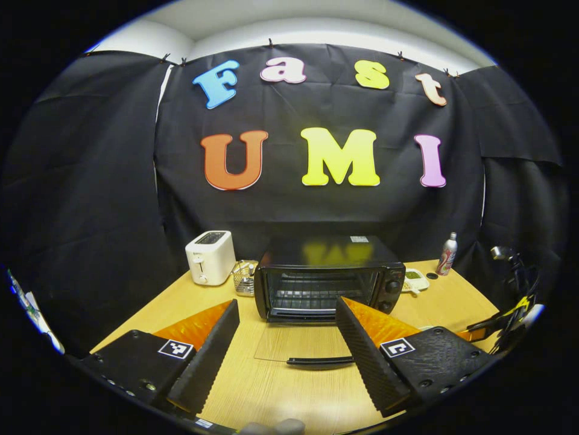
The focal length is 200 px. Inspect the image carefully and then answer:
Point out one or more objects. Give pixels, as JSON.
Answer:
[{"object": "electric oven", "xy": [330, 280]}]

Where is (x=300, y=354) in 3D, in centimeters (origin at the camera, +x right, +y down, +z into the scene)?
(2.3, 31.7, 30.1)

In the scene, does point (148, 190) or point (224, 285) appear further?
point (148, 190)

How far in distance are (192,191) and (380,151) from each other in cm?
83.2

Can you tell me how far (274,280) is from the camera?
1.438 feet

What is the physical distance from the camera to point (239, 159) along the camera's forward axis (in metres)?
0.74

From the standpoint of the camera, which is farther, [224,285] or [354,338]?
[224,285]

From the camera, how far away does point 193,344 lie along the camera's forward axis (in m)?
0.07

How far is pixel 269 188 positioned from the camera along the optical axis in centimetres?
75.1

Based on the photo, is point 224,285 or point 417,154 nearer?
point 224,285

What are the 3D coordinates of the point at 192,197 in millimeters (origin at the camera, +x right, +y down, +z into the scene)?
(-422, -99, 763)

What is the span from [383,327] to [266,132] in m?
0.81

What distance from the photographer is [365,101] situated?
2.250 feet

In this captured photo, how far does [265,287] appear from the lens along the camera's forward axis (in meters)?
0.38

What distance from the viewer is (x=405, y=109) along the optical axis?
2.207 ft

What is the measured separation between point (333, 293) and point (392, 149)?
70.2 cm

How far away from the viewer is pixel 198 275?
0.53 meters

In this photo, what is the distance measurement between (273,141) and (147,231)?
0.70 m
